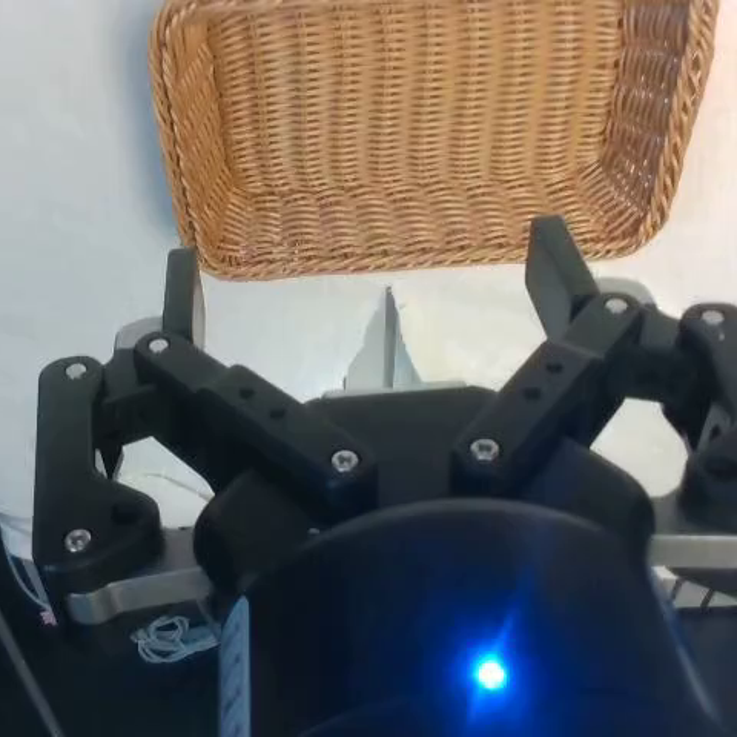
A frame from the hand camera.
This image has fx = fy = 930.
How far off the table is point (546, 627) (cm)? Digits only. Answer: 47.1
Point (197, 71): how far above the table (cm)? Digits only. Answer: 3.1
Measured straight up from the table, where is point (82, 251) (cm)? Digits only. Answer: 0.0
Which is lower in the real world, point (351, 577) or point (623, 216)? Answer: point (623, 216)
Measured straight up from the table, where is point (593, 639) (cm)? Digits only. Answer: 47.2
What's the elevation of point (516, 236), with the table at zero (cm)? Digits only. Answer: 4.3
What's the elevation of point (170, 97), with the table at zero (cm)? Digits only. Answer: 6.3
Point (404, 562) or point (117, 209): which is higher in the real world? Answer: point (404, 562)
